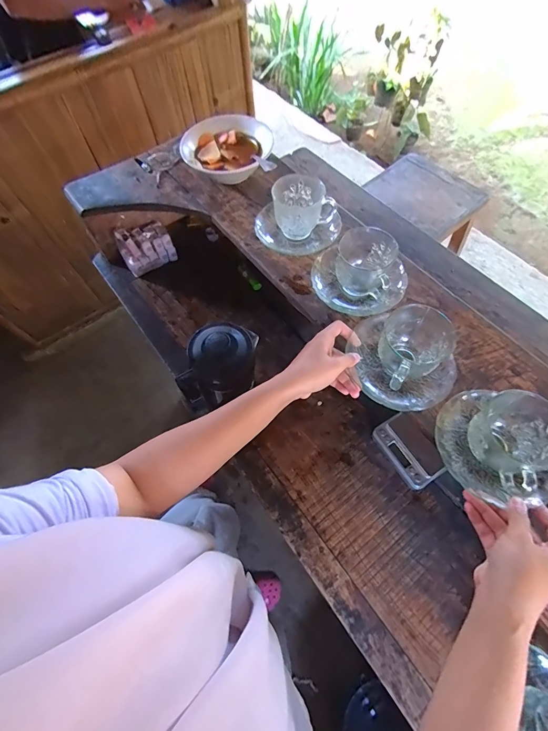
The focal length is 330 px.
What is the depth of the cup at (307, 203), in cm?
54.8
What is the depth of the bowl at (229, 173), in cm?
63.6
